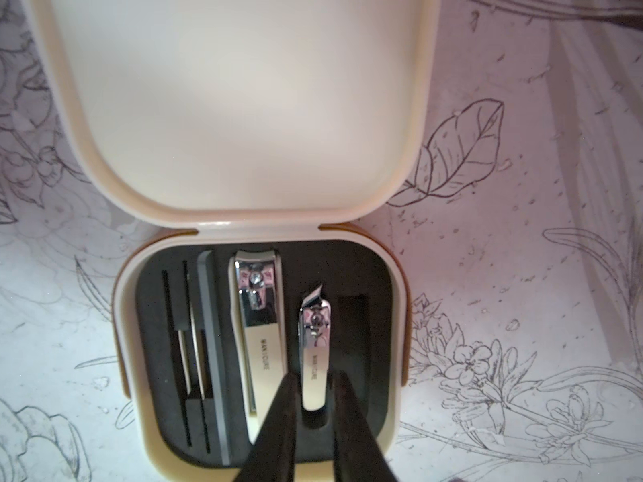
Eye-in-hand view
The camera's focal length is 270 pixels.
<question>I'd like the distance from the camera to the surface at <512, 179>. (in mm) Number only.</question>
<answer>115</answer>
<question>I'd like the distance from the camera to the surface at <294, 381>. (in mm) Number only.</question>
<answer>89</answer>
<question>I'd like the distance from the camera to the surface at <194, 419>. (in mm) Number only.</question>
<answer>113</answer>
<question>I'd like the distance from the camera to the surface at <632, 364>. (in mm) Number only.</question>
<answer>143</answer>
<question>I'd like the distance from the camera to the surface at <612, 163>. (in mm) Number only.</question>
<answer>117</answer>
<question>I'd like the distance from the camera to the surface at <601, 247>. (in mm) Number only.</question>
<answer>126</answer>
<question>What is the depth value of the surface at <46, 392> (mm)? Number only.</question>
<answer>120</answer>
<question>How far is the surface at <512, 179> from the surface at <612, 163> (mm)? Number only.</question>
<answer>44</answer>
